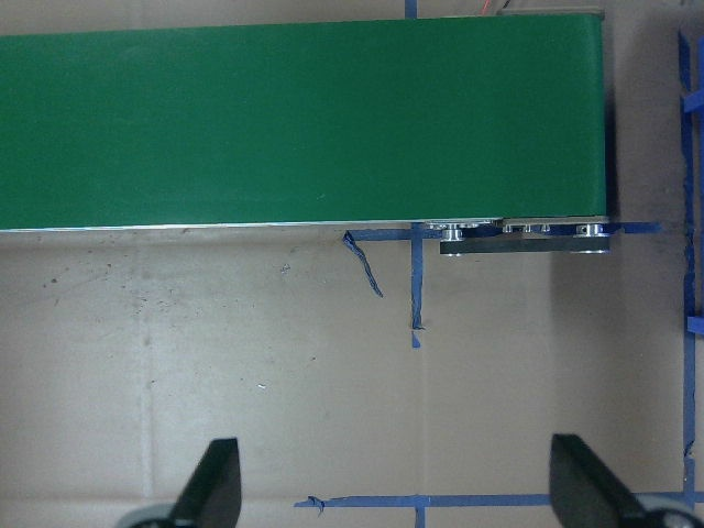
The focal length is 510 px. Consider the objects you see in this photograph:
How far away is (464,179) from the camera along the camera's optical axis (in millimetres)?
385

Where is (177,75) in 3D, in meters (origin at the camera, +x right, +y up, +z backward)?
(-0.135, 0.144, -0.390)

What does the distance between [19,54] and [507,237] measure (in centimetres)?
40.4

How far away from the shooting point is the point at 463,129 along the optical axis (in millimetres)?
386

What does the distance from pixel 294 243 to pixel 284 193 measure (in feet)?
0.262

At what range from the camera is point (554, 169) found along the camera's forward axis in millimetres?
384

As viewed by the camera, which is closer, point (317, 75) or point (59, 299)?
point (317, 75)

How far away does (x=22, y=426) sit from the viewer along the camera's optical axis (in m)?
0.473

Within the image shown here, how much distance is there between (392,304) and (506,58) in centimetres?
22.0

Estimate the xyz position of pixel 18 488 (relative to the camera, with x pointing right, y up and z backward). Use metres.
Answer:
(-0.314, -0.210, -0.474)

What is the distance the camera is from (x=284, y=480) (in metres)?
0.467

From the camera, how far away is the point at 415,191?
0.386 m

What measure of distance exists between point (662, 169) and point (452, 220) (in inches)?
8.36

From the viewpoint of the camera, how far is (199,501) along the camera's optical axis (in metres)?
0.112

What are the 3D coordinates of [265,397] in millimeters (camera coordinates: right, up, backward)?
(-81, -122, -466)

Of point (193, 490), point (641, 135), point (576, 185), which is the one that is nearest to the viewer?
point (193, 490)

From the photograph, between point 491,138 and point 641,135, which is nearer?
point 491,138

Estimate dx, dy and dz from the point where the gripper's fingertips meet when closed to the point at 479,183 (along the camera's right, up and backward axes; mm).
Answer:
(82, 119, -225)

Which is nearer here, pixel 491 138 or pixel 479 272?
pixel 491 138

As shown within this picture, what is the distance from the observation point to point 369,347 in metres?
0.462

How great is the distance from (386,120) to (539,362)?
0.827ft

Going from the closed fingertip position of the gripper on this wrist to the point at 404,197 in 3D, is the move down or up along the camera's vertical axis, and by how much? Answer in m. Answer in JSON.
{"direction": "up", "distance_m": 0.108}

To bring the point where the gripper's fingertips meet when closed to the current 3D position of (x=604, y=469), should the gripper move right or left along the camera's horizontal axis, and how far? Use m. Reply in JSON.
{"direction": "right", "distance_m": 0.048}

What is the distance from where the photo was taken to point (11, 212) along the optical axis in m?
0.396

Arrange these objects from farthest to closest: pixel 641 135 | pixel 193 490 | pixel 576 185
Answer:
1. pixel 641 135
2. pixel 576 185
3. pixel 193 490

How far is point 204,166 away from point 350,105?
121 mm

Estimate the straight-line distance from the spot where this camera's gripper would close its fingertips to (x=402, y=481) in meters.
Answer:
0.335
